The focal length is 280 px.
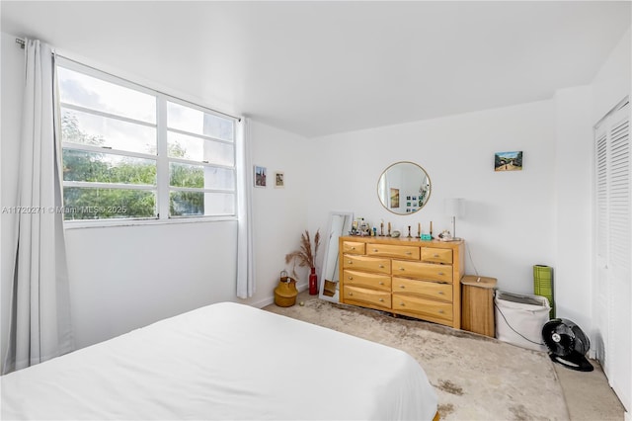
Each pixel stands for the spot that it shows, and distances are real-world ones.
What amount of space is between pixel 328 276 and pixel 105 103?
11.4 ft

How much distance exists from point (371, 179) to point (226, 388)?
3.59m

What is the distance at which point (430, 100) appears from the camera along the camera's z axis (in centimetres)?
312

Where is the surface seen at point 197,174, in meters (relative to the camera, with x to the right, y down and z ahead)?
(-1.39, -0.42, 3.23)

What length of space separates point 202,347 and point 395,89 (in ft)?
9.11

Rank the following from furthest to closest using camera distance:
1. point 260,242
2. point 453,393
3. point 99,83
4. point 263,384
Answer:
point 260,242 > point 99,83 > point 453,393 > point 263,384

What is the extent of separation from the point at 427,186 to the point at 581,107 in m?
1.69

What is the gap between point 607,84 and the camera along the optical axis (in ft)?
7.39

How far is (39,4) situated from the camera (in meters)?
1.65

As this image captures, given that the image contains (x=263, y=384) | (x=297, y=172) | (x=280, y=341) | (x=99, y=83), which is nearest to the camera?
(x=263, y=384)

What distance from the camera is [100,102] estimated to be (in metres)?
2.49

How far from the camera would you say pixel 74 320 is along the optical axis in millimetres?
2219

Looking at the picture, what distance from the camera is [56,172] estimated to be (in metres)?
2.11

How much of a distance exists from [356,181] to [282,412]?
3705 mm

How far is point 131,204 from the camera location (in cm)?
266

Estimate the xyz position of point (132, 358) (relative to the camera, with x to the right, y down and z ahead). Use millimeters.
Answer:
(-925, 746, 1396)

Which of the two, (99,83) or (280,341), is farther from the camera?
(99,83)

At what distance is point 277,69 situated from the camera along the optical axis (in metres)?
2.42

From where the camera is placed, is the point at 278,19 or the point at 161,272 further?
the point at 161,272

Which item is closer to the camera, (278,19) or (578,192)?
(278,19)

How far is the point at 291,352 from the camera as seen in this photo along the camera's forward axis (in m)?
1.44

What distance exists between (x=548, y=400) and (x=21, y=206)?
3.97 meters

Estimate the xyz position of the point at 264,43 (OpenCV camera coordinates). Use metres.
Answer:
(-0.38, -1.23, 2.04)
